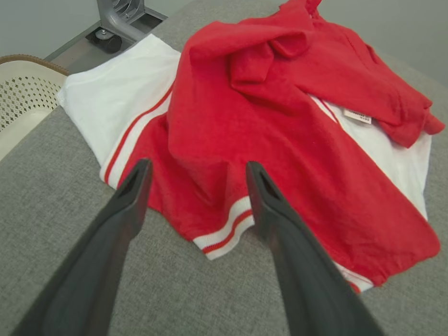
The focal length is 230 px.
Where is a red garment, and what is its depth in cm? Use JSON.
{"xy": [243, 116], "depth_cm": 16.2}
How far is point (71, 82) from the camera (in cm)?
19.6
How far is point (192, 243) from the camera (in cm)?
13.8
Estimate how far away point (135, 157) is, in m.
0.142
